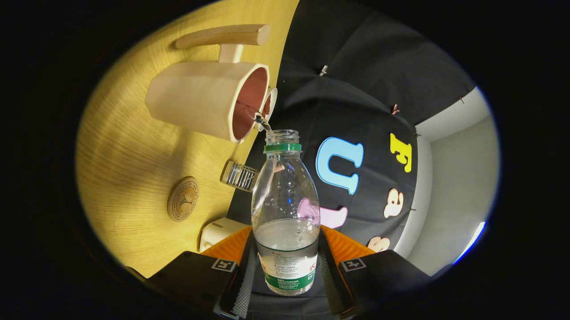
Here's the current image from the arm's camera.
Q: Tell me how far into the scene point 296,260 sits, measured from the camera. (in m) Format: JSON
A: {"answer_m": 0.096}
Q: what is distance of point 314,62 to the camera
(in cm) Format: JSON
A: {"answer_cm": 75.7}
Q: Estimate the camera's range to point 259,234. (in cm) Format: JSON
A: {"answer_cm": 10.5}
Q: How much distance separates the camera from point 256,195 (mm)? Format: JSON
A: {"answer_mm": 114}
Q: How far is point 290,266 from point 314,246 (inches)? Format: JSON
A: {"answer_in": 1.1}
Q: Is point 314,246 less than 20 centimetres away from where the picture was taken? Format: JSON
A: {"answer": true}
